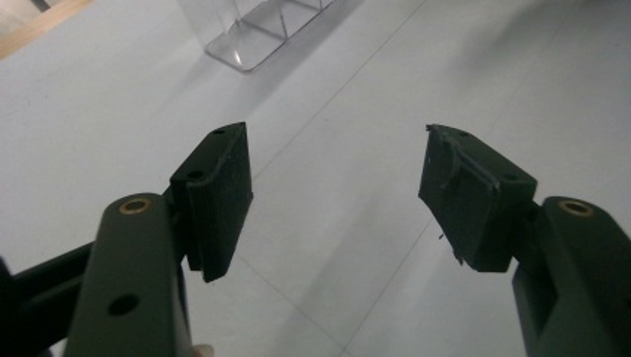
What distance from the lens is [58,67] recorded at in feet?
0.924

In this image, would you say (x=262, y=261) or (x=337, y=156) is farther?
(x=337, y=156)

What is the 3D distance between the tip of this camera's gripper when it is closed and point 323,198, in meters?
0.068

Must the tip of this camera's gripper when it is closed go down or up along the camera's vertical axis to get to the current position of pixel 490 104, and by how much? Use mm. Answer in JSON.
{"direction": "up", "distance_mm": 38}

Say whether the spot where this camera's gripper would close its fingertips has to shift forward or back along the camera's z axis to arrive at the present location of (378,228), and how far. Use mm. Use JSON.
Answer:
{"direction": "forward", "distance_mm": 53}

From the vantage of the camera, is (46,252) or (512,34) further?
(512,34)

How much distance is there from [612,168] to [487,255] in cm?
12.5

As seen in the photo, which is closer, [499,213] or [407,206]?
[499,213]

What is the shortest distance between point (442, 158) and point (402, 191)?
2.77 inches

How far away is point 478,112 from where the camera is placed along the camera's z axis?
7.30 inches

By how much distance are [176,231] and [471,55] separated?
0.208 m

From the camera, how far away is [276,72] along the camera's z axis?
233 mm

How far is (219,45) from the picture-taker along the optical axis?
0.838ft

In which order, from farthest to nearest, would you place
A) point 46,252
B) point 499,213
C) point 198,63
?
point 198,63 → point 46,252 → point 499,213

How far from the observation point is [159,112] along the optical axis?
0.760 ft

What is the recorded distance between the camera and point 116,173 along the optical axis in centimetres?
20.8

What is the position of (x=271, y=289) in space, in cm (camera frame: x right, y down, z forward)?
(-2.1, 5.3, 15.5)

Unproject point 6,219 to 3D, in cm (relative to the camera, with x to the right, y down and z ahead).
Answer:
(-19.4, 2.6, 20.2)

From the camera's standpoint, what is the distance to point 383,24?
236 mm

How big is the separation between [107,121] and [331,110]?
16.5 centimetres

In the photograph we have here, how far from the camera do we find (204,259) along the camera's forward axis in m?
0.085

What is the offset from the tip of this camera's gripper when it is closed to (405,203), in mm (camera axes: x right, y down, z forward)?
(41, 17, 57)

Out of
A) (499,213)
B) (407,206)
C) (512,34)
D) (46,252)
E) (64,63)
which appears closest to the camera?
(499,213)

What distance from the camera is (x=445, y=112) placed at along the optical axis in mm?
189

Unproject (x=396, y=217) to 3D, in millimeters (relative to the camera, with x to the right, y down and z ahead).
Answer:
(40, 20, 162)

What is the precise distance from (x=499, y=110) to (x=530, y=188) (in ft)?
0.417
